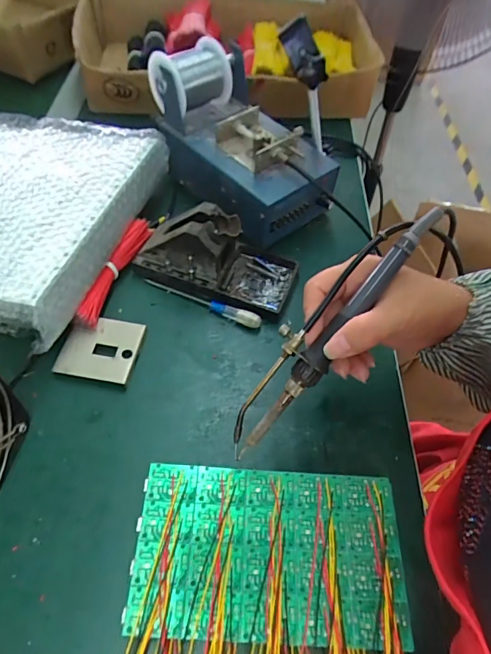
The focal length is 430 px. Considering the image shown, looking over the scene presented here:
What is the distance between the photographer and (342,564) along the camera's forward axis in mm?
285

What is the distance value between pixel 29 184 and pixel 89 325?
175 mm

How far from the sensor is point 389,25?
72.9cm

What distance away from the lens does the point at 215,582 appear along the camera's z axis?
27.4 centimetres

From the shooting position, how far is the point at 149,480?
306mm

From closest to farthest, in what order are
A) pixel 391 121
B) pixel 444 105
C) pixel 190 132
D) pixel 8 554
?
pixel 8 554 → pixel 190 132 → pixel 391 121 → pixel 444 105

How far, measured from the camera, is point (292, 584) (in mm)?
276

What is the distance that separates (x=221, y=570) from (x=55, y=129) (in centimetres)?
49.7

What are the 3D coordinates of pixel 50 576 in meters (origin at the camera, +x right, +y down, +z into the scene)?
(-0.132, 0.168, 0.293)

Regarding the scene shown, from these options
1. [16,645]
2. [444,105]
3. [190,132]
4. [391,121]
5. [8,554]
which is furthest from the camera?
[444,105]

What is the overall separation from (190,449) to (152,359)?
0.092m

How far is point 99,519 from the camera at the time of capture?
0.314 meters

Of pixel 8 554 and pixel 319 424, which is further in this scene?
pixel 319 424

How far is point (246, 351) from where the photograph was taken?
0.410 m

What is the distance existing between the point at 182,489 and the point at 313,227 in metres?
0.341

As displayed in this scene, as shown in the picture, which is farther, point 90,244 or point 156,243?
point 156,243

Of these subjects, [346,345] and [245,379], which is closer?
[346,345]

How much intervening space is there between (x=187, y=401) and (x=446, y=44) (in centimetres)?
75.4

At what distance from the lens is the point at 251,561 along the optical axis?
0.283m

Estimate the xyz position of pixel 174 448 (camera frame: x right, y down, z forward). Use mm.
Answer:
(-58, 99, 353)

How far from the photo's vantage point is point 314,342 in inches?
11.37

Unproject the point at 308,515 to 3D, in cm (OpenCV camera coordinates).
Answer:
(4.4, 13.1, 30.1)

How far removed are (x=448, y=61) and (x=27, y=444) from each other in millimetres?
880
